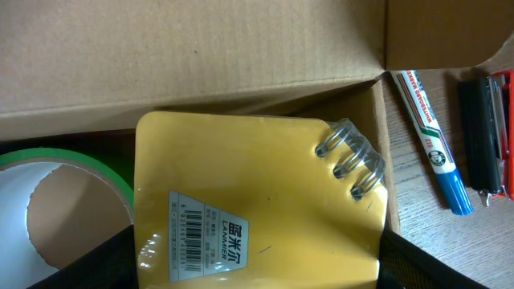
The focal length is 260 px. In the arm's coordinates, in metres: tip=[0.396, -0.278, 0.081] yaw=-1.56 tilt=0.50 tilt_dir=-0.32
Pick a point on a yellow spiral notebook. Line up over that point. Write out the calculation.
Yellow spiral notebook: pixel (261, 193)
Going straight down, the gripper lands at: (255, 237)
Error right in the picture: about -0.001 m
Error up in the picture: about 0.019 m
Picture right, in the arm's axes = (cos(yaw), sin(yaw)) = (cos(-1.56), sin(-1.56)) = (0.011, -1.000)
Picture up, in the arm's axes = (-sin(yaw), cos(yaw)) = (1.000, 0.011)
Move = error right * picture right + error up * picture up = -0.001 * (0.011, -1.000) + 0.019 * (1.000, 0.011) = (0.019, 0.001) m
Goal = tip + move = (0.396, -0.278) + (0.019, 0.001) = (0.415, -0.277) m
Distance to move = sqrt(0.019^2 + 0.001^2) = 0.019 m
Lined up before moving (within 0.02 m)? 0.019 < 0.02, so yes
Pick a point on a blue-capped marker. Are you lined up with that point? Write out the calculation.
Blue-capped marker: pixel (405, 77)
Going straight down, the gripper lands at: (255, 237)
Error right in the picture: about 0.124 m
Error up in the picture: about 0.086 m
Picture right, in the arm's axes = (cos(yaw), sin(yaw)) = (cos(-1.56), sin(-1.56)) = (0.011, -1.000)
Picture up, in the arm's axes = (-sin(yaw), cos(yaw)) = (1.000, 0.011)
Move = error right * picture right + error up * picture up = 0.124 * (0.011, -1.000) + 0.086 * (1.000, 0.011) = (0.087, -0.123) m
Goal = tip + move = (0.396, -0.278) + (0.087, -0.123) = (0.483, -0.401) m
Distance to move = sqrt(0.087^2 + (-0.123)^2) = 0.151 m
Lined up (within 0.02 m)? 0.151 >= 0.02, so no
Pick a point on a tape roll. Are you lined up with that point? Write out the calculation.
Tape roll: pixel (67, 197)
Going straight down, the gripper lands at: (255, 237)
Error right in the picture: about -0.105 m
Error up in the picture: about 0.001 m
Picture right, in the arm's axes = (cos(yaw), sin(yaw)) = (cos(-1.56), sin(-1.56)) = (0.011, -1.000)
Picture up, in the arm's axes = (-sin(yaw), cos(yaw)) = (1.000, 0.011)
Move = error right * picture right + error up * picture up = -0.105 * (0.011, -1.000) + 0.001 * (1.000, 0.011) = (0.000, 0.105) m
Goal = tip + move = (0.396, -0.278) + (0.000, 0.105) = (0.396, -0.173) m
Distance to move = sqrt(0.000^2 + 0.105^2) = 0.105 m
Lined up (within 0.02 m)? 0.105 >= 0.02, so no
